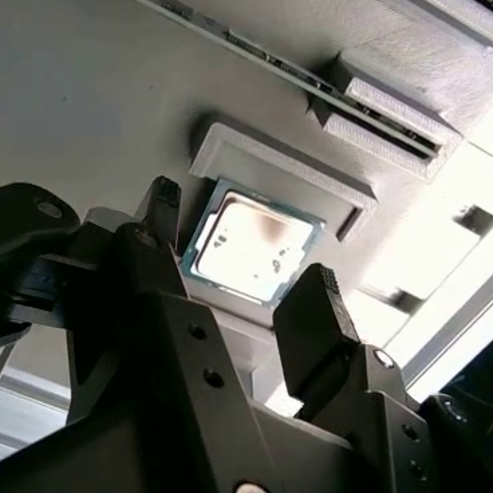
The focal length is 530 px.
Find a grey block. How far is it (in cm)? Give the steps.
Position in the image: (232, 152)
Opposite edges: (198, 140), (369, 217)
Size in pixels = √((369 - 198)² + (217 - 140)²) = 188 px
Actual size ≈ 5.9 cm
Depth = focal length × actual size / size in pixels = 530 × 5.9 / 188 = 16.6 cm
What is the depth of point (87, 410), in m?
0.101
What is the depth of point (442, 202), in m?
0.183
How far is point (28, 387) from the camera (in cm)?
24.4
